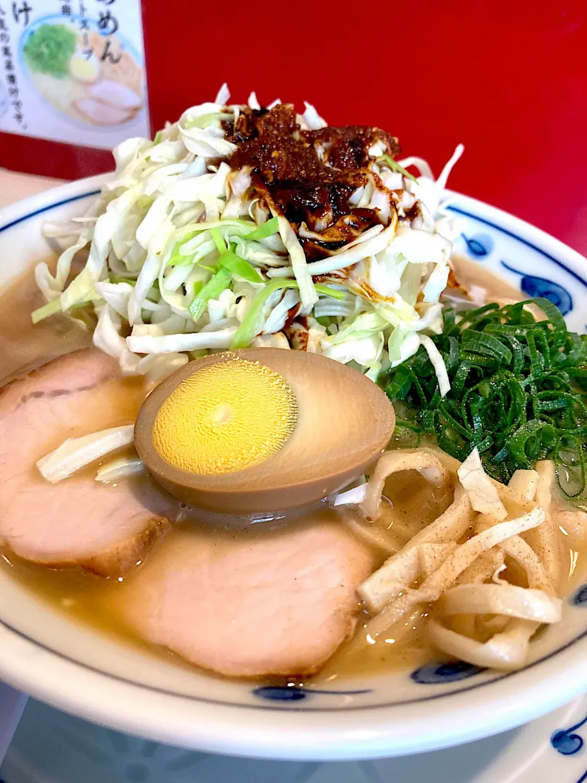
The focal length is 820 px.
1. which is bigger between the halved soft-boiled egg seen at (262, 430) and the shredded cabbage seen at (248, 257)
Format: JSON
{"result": "shredded cabbage"}
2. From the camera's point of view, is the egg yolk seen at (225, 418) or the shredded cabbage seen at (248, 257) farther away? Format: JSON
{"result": "shredded cabbage"}
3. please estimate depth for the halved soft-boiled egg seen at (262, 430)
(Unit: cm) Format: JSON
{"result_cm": 17.6}
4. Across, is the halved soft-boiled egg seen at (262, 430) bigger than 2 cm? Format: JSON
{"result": true}
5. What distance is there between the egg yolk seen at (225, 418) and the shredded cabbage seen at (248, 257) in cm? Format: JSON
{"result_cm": 5.3}
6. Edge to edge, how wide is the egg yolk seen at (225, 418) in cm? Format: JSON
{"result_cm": 3.2}
